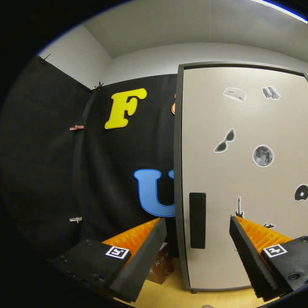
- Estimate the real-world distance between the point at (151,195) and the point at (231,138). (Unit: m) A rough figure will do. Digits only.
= 0.58
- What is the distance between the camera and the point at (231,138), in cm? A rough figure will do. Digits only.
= 22
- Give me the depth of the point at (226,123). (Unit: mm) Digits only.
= 232
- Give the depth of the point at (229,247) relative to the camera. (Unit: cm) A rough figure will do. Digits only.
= 19
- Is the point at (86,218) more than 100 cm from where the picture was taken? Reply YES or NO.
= NO
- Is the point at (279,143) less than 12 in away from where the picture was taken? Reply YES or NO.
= YES
